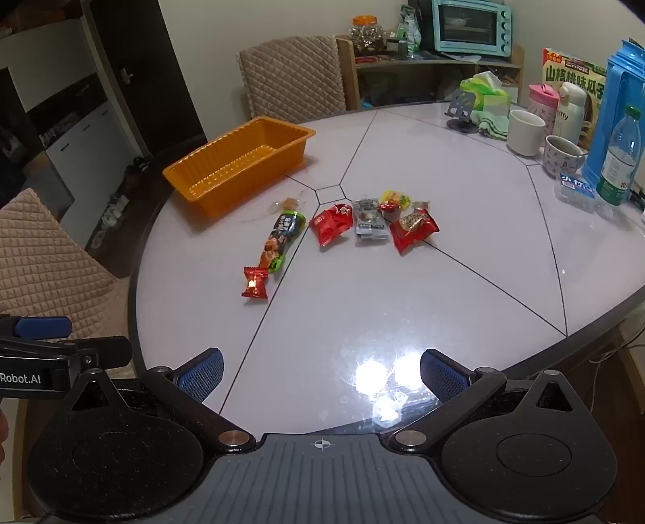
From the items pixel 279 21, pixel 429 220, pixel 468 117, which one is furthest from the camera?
pixel 279 21

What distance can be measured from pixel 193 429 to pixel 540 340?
0.36 meters

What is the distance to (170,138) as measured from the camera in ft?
8.96

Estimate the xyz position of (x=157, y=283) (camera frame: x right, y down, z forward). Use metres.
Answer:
(-0.267, 0.009, 0.439)

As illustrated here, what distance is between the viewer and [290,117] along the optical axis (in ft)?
4.02

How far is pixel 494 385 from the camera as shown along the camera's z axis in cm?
7.6

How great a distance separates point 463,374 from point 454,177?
1.602 feet

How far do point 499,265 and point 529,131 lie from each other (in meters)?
0.36

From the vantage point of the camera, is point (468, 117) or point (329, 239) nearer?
point (329, 239)

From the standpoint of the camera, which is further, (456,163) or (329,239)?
(456,163)

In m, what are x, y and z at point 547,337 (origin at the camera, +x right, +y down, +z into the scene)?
(0.269, 0.070, 0.280)

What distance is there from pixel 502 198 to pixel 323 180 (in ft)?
1.07

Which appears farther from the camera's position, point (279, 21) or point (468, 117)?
point (279, 21)

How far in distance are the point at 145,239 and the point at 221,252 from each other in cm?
20.9

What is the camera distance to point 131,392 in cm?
7.5

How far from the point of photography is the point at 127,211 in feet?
7.04

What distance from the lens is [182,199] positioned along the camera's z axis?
58.9 cm

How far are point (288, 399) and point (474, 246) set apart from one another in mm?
314

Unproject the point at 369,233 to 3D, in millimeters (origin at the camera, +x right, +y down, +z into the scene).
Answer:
(65, -61, 402)

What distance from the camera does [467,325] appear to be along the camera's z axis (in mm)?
314

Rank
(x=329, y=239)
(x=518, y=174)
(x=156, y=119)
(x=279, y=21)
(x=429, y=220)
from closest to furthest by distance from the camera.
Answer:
(x=429, y=220)
(x=329, y=239)
(x=518, y=174)
(x=279, y=21)
(x=156, y=119)

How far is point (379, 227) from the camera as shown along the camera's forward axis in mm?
403

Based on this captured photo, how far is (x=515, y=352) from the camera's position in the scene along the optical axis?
0.917 feet
